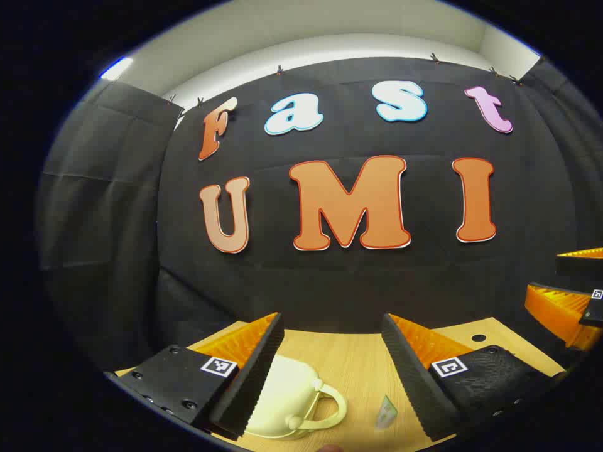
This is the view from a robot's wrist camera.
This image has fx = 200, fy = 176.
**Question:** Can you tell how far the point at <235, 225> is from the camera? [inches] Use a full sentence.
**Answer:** The camera sees the point at <235, 225> at a depth of 29.3 in.

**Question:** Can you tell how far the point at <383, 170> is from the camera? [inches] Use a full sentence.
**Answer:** The camera sees the point at <383, 170> at a depth of 21.6 in.

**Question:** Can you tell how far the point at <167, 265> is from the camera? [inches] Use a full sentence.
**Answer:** The camera sees the point at <167, 265> at a depth of 36.4 in.

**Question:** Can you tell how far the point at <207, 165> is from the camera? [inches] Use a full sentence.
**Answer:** The camera sees the point at <207, 165> at a depth of 30.8 in.

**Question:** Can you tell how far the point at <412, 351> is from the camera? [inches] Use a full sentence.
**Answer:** The camera sees the point at <412, 351> at a depth of 3.0 in.

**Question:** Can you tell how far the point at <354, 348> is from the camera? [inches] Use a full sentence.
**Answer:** The camera sees the point at <354, 348> at a depth of 21.9 in.

